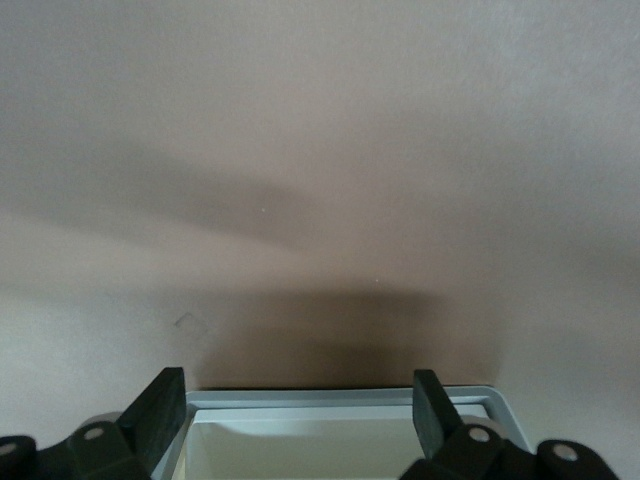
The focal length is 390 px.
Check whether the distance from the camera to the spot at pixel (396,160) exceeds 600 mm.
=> no
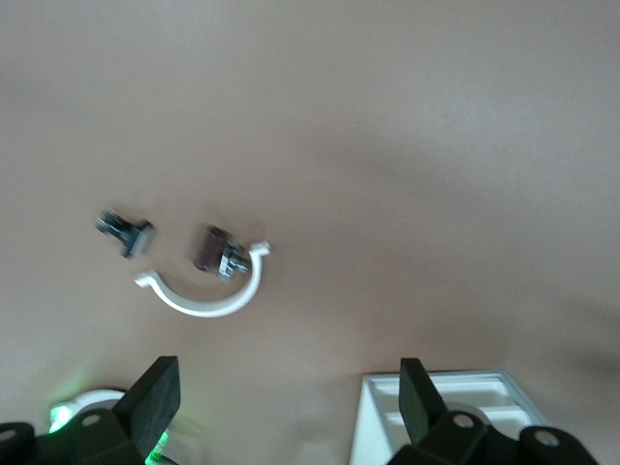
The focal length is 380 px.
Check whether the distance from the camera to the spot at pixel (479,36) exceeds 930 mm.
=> no
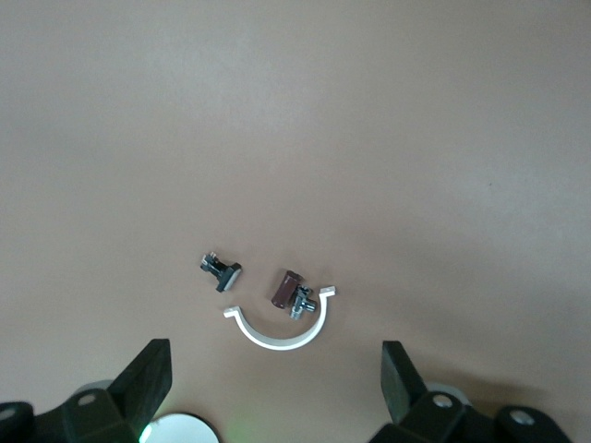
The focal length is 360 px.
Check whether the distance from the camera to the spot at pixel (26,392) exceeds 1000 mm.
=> no
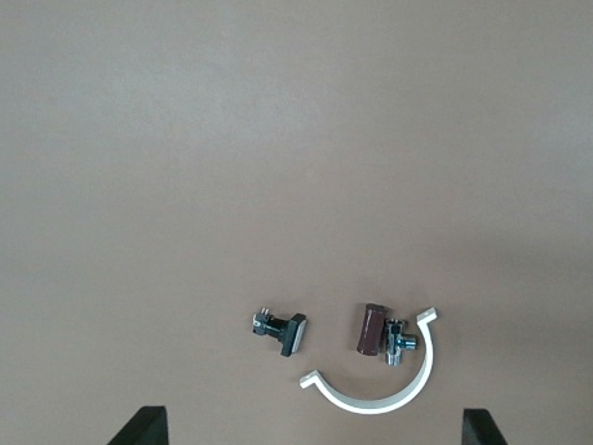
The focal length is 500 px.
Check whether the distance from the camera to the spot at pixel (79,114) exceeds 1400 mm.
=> no
